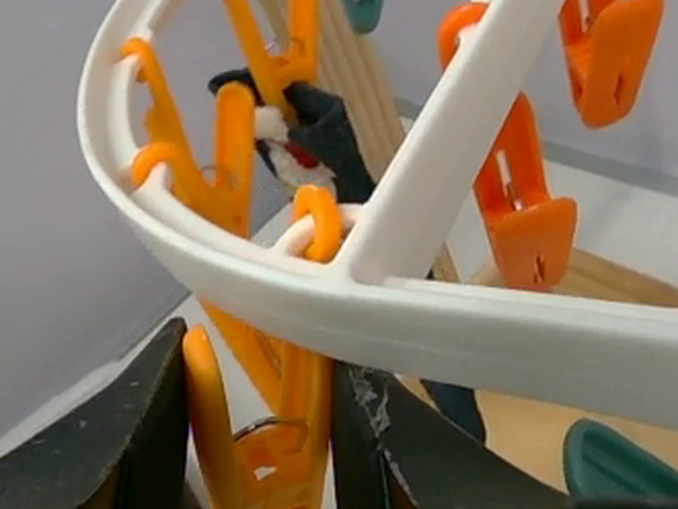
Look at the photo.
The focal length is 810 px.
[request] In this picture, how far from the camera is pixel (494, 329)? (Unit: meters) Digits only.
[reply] 0.110
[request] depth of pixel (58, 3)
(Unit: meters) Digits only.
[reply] 0.696
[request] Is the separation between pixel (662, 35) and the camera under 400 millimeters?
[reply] No.
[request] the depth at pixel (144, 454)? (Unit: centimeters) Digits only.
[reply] 9.1
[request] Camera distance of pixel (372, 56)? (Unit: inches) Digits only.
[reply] 17.3
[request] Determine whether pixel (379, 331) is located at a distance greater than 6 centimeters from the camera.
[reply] Yes.
